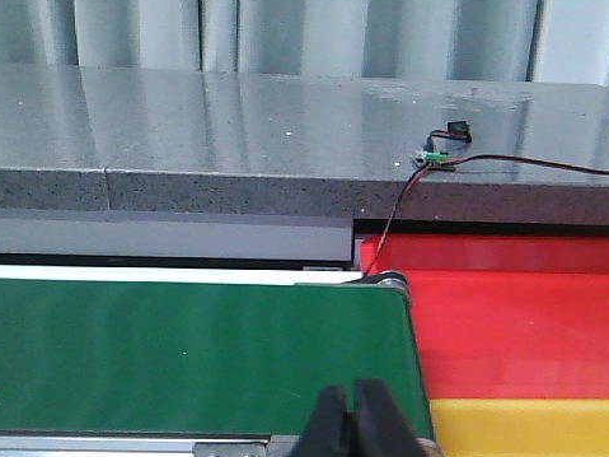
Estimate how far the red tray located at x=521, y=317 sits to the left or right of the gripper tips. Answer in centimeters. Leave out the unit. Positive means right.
14.2
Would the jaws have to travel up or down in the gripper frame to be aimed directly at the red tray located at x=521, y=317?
down
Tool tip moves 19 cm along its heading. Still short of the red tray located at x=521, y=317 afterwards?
Yes.
